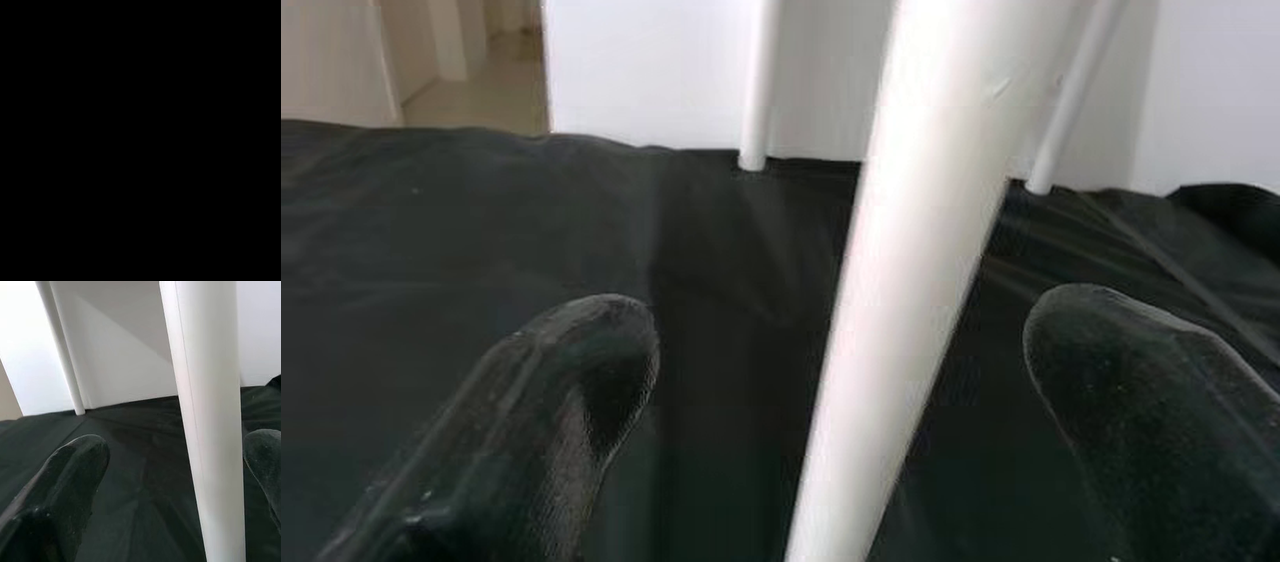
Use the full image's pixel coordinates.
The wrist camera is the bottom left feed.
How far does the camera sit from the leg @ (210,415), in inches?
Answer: 4.8 in
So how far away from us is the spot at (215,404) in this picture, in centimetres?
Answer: 12.0 cm
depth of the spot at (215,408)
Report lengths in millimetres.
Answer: 120 mm
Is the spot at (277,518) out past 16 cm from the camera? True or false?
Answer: false
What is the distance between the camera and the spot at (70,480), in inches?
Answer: 2.7 in
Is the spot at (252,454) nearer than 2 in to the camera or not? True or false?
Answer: false
